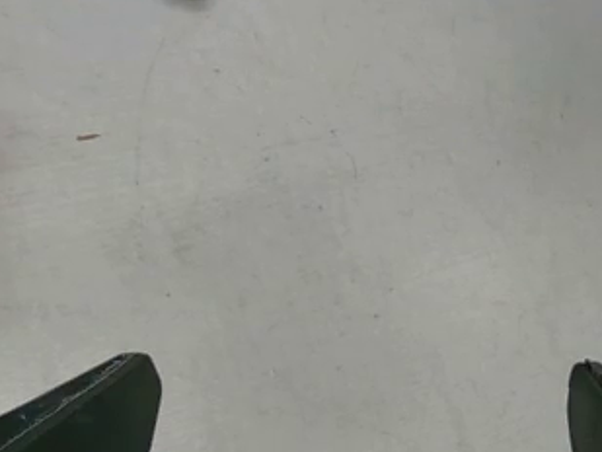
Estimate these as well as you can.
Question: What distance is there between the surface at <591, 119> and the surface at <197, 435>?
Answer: Approximately 35.6cm.

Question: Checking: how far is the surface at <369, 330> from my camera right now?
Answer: Around 44.5cm.

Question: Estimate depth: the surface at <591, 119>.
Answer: About 54.7cm from the camera.

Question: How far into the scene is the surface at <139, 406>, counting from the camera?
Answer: It's roughly 14.3cm from the lens.

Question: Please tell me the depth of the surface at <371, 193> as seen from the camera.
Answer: I'd estimate 48.1cm.

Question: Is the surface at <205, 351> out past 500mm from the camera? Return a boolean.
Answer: false

